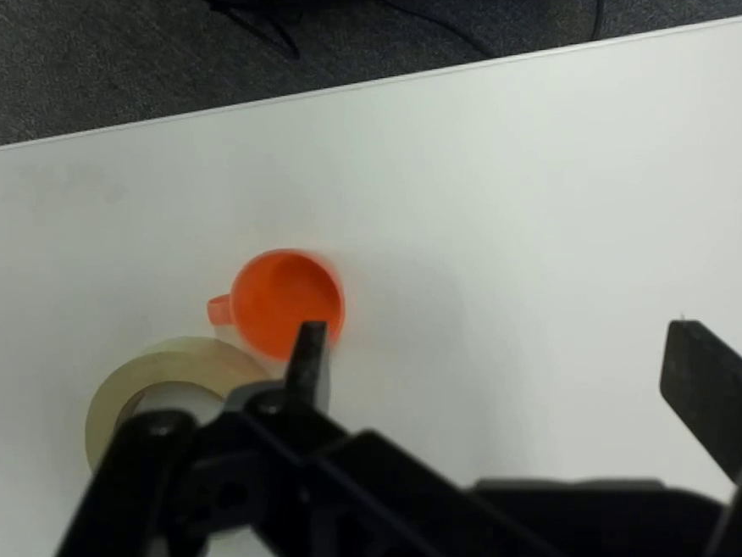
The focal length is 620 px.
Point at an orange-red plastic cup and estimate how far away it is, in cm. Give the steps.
Position in the image: (286, 292)
Edge pixels: (254, 350), (314, 254)
Size in the image = sqrt((314 - 254)^2 + (350 - 254)^2) = 113 px
Real size: about 6.0 cm
Depth = focal length * real size / size in the image = 620 * 6.0 / 113 = 32.9 cm
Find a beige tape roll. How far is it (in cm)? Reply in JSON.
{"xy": [196, 360], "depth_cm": 33.7}
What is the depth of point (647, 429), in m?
0.342
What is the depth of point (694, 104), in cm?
30.7
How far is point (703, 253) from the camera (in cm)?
32.2
